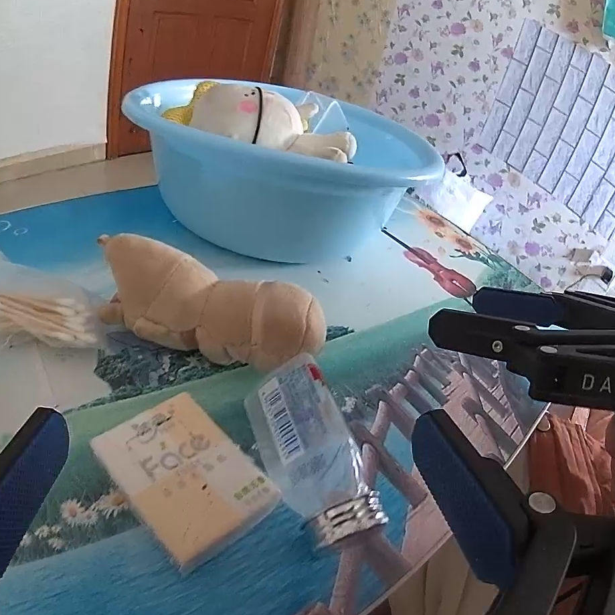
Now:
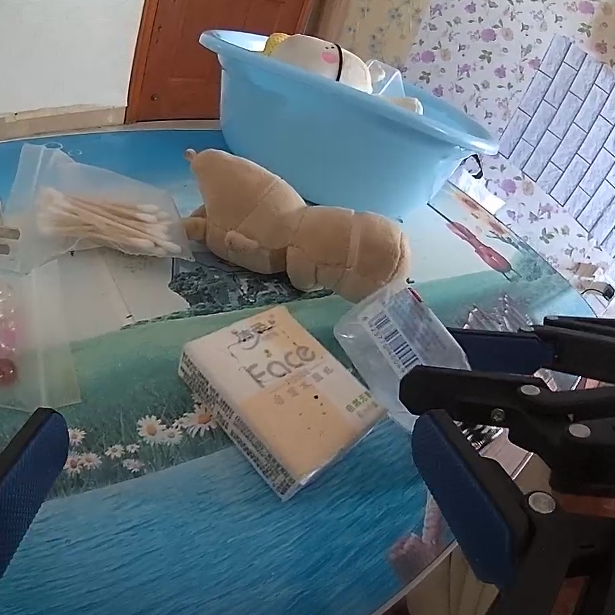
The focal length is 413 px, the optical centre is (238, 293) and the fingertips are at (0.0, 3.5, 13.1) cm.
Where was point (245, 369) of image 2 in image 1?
[140, 462]
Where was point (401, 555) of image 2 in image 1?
out of view
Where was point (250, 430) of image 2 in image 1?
[142, 519]
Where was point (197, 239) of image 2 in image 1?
[118, 323]
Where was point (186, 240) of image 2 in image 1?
[104, 329]
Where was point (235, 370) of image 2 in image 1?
[131, 464]
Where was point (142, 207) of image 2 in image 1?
[61, 301]
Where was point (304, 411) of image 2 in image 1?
[190, 502]
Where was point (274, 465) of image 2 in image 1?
[165, 549]
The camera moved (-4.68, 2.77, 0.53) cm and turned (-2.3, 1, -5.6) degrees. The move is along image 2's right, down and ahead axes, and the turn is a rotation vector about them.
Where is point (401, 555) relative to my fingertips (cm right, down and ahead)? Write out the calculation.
In image 1: out of view, so can't triangulate
Depth by eye: about 11.5 cm
Right of the camera: about 5.7 cm
Down from the camera: about 9.2 cm
From the fingertips = (right, down, depth) - fingertips = (5.7, 9.2, 11.5) - (0.0, 3.5, 13.1) = (5.7, 5.7, -1.6) cm
Between the fingers? no
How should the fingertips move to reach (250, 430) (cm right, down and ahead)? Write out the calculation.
In image 1: (142, 519)
Lens distortion: too large to triangulate
Depth by eye: about 12.4 cm
Right of the camera: about 0.4 cm
Down from the camera: about 4.3 cm
From the fingertips = (right, down, depth) - fingertips = (0.4, 4.3, 12.4) - (0.0, 3.5, 13.1) = (0.4, 0.8, -0.7) cm
Between the fingers? yes
